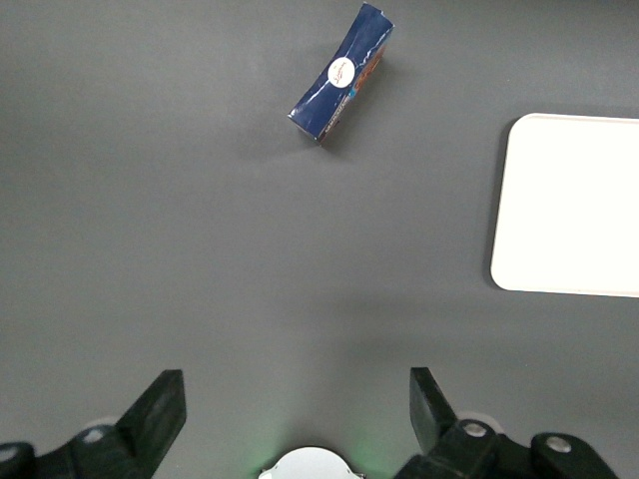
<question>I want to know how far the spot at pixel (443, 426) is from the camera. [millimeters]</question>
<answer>110</answer>
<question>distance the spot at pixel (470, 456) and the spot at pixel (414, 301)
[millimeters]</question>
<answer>488</answer>
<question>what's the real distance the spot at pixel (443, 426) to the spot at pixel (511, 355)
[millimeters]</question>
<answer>552</answer>
